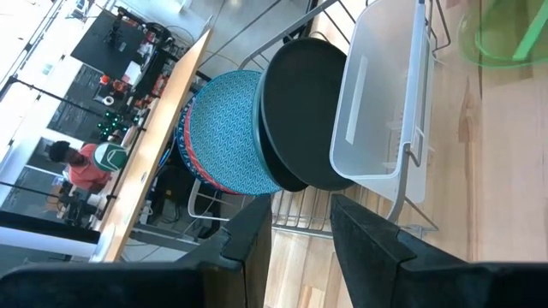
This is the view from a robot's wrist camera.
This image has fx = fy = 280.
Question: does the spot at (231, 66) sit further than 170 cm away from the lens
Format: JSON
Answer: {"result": true}

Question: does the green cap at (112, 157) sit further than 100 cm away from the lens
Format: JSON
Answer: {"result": true}

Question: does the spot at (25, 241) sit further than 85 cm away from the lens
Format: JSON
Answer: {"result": true}

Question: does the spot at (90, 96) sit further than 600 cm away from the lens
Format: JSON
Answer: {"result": false}

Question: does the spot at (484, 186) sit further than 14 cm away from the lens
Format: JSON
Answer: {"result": true}

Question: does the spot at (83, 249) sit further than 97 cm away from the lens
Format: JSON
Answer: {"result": true}

